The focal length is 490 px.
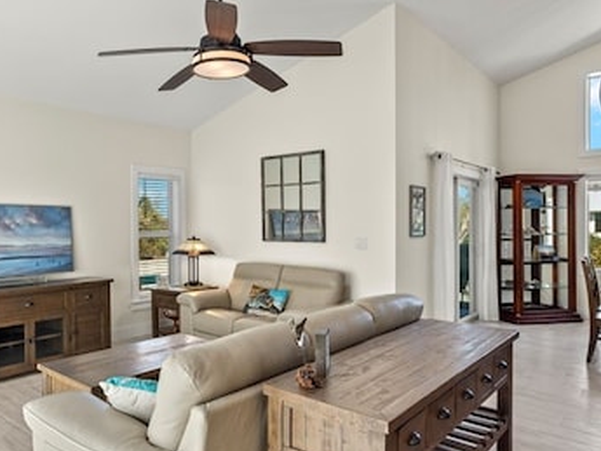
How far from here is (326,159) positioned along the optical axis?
5.08 m

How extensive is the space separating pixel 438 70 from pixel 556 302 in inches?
152

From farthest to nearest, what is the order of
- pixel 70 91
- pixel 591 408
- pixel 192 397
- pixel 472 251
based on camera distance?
pixel 472 251
pixel 70 91
pixel 591 408
pixel 192 397

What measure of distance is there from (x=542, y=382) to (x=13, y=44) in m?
5.24

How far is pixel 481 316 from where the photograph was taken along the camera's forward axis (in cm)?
687

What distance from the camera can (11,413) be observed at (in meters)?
3.29

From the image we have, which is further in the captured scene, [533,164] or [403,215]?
[533,164]

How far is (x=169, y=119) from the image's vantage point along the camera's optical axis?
5742mm

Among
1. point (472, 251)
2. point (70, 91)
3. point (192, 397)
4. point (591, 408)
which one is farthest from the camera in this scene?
point (472, 251)

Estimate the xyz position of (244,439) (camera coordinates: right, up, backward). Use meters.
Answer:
(-0.21, -0.75, -1.68)

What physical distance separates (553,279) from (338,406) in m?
6.57

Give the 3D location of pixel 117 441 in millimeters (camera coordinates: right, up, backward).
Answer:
(-654, -767, -1630)

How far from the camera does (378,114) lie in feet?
15.4

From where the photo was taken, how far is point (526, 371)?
4.72 metres

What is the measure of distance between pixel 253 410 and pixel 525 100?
280 inches

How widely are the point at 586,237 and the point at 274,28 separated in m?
5.33

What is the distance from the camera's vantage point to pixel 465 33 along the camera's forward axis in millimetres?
5518

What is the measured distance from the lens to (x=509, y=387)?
8.72 feet

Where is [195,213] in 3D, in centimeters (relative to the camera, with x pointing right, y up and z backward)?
(-140, 15, -621)

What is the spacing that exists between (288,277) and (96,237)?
219 cm

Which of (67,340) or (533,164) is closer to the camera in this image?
(67,340)

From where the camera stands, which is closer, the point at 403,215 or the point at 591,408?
the point at 591,408

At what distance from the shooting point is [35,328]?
4.20m
